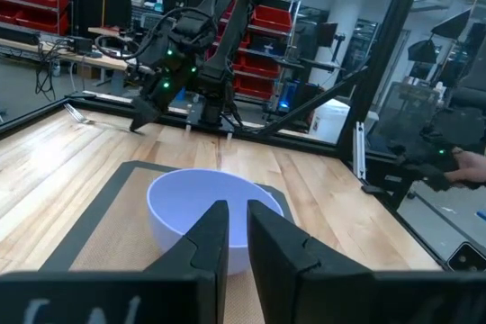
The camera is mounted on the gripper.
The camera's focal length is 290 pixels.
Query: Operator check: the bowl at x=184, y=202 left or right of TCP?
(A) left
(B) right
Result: (A) left
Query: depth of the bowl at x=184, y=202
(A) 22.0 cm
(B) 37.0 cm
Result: (B) 37.0 cm
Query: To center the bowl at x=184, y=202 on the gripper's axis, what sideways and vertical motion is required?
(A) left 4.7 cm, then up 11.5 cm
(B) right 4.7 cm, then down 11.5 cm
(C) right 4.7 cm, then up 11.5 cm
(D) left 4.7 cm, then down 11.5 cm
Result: (D) left 4.7 cm, then down 11.5 cm
